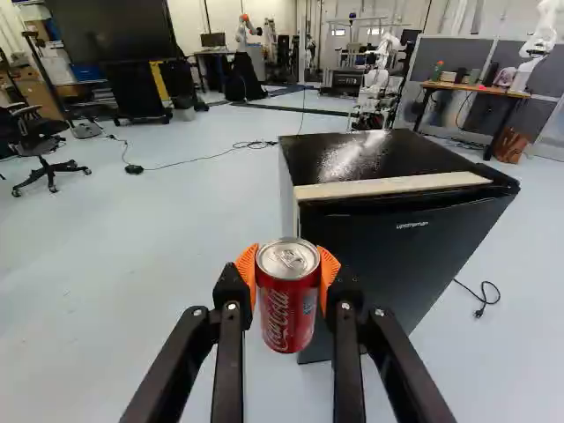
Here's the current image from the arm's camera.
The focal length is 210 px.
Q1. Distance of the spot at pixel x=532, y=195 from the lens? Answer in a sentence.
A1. Seen from the camera, the spot at pixel x=532, y=195 lies at a depth of 1.92 m.

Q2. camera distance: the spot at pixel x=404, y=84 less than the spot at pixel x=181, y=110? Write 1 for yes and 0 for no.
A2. 1

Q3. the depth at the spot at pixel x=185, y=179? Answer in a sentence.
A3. The spot at pixel x=185, y=179 sits 2.10 m from the camera.

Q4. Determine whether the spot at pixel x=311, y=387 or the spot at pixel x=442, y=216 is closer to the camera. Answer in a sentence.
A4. Looking at the spot at pixel x=311, y=387 and the spot at pixel x=442, y=216, the camera sits closer to the spot at pixel x=442, y=216.

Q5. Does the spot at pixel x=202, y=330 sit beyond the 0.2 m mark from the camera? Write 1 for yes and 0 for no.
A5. 0

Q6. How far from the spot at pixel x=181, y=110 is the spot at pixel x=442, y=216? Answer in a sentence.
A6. The spot at pixel x=181, y=110 lies at a distance from the spot at pixel x=442, y=216 of about 4.45 m.

